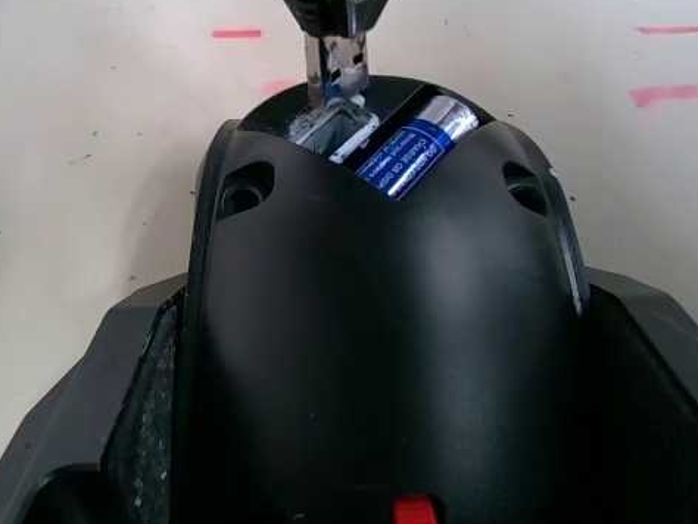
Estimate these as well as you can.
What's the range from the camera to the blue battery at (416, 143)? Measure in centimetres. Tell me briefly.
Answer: I'd say 8.9 centimeters.
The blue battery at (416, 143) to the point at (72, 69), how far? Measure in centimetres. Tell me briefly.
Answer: They're about 8.6 centimeters apart.
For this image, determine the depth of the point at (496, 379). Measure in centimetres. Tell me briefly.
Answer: It's 7.4 centimeters away.
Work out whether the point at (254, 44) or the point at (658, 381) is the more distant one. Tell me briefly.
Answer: Looks like the point at (254, 44).
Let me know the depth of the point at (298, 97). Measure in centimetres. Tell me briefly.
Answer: Roughly 10.0 centimeters from the viewpoint.
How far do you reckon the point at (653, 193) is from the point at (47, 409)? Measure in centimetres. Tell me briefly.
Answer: Somewhere around 11.3 centimeters.
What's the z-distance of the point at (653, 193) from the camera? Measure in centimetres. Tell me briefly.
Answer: Roughly 11.7 centimeters.
